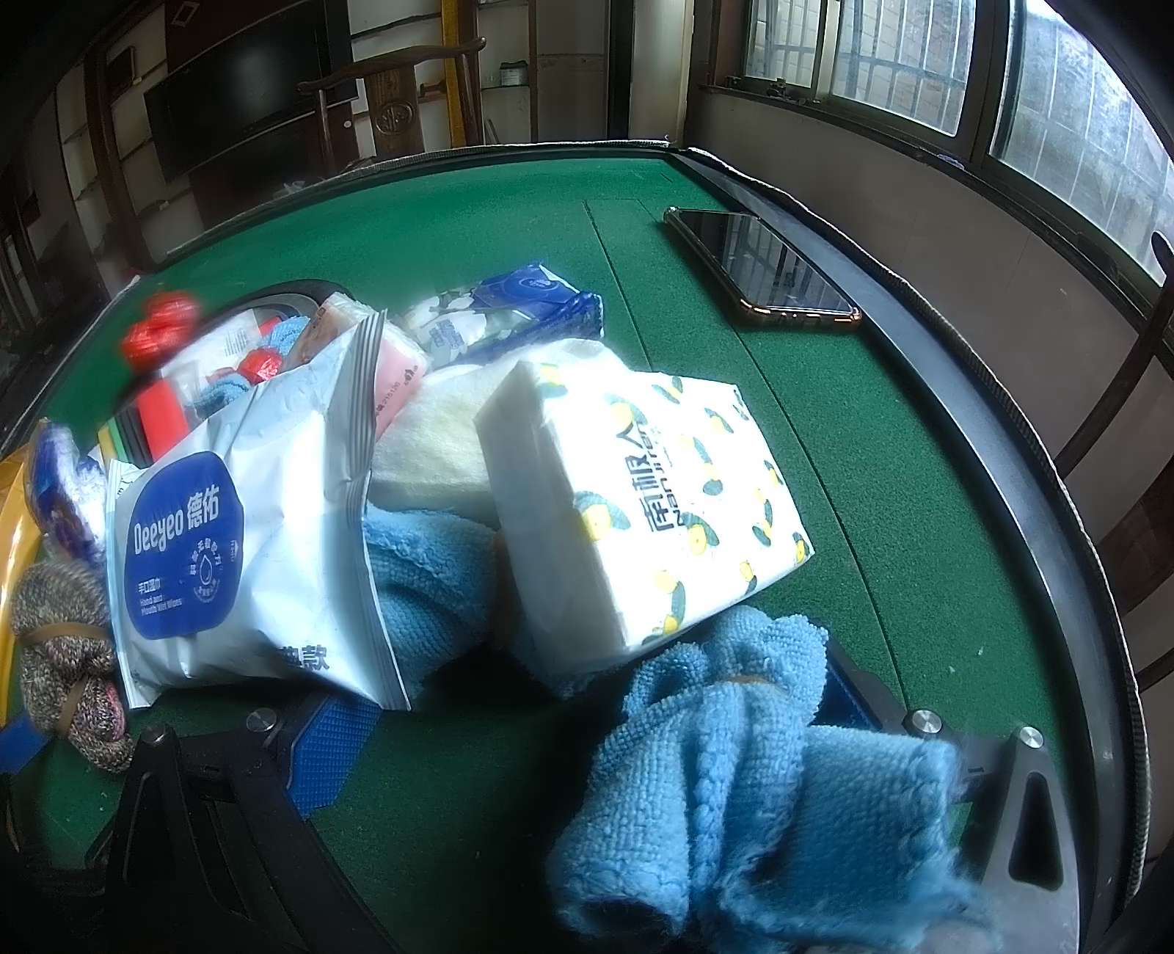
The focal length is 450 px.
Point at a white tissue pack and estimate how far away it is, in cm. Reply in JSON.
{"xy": [646, 508], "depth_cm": 8.4}
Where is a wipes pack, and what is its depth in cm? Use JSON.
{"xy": [238, 568], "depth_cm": 7.3}
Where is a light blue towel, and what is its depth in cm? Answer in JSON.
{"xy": [735, 820], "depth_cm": 5.5}
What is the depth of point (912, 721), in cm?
6.2
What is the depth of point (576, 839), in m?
0.053
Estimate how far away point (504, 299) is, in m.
0.168
